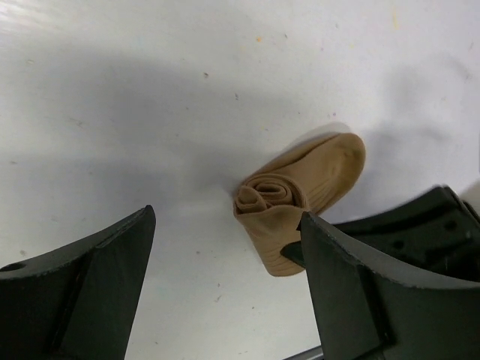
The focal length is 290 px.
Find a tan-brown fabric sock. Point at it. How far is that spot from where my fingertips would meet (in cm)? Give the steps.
Where the fingertips would meet: at (227, 216), depth ≈ 14.9 cm
Tan-brown fabric sock: at (309, 178), depth ≈ 23.9 cm
Ahead = object depth - fingertip depth = 23.9 - 14.9 = 9.0 cm
Right of the fingertips ≈ 6.3 cm
Down from the fingertips ≈ -2.1 cm
Total distance = √(ahead² + right² + down²) = √(9.0² + 6.3² + (-2.1)²) = 11.2 cm
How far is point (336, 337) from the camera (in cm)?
9.5
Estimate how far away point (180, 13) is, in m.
0.158
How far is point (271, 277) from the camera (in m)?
0.280
